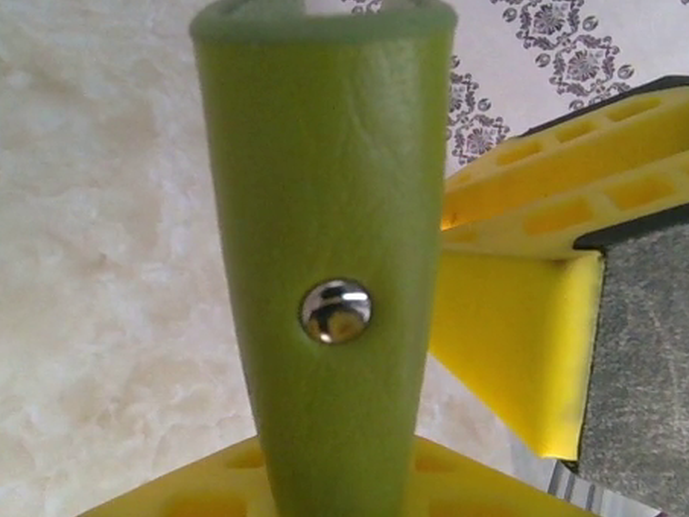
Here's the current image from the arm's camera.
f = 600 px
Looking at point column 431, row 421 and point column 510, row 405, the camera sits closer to point column 510, row 405.
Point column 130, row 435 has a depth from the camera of 30.5 centimetres.
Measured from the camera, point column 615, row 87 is 60.2 centimetres away.
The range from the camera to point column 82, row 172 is 36.4 centimetres.
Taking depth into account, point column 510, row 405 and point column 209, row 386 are 28.7 centimetres apart.
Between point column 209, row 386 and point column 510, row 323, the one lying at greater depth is point column 209, row 386.
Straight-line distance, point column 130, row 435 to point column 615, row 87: 55.2 centimetres.
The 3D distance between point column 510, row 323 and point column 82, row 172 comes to 33.9 centimetres.
